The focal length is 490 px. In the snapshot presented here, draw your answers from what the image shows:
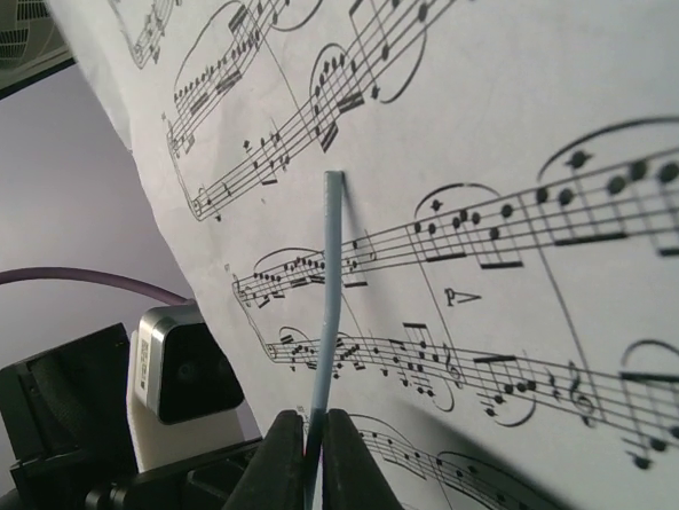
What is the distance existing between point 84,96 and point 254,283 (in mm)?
581

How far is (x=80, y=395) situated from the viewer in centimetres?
23.7

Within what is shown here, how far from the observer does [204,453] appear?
7.70 inches

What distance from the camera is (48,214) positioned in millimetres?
579

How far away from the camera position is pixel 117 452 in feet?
0.79

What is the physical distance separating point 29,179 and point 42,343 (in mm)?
202

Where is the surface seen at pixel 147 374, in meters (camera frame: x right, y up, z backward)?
(-0.074, -0.046, -0.184)

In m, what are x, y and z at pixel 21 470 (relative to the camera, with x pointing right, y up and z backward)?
(-0.164, -0.111, -0.239)

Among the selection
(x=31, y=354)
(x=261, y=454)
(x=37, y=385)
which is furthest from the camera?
(x=31, y=354)

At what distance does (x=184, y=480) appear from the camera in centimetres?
17.5

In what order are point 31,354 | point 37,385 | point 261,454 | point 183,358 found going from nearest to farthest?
1. point 261,454
2. point 183,358
3. point 37,385
4. point 31,354

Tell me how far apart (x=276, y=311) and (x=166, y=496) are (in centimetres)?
10.1

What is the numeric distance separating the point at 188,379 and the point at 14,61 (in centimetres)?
289.0

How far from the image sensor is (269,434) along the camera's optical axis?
7.9 centimetres

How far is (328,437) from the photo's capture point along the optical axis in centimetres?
8.0

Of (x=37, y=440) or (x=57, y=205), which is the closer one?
(x=37, y=440)

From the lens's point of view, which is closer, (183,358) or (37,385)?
(183,358)

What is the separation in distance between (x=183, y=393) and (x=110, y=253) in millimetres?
460

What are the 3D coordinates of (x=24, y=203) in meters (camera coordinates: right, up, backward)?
(-0.386, 0.063, -0.576)

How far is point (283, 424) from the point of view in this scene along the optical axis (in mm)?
83

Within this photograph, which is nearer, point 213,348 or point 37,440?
point 213,348

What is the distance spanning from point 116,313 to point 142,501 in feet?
1.53

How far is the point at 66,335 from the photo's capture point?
58.1 cm
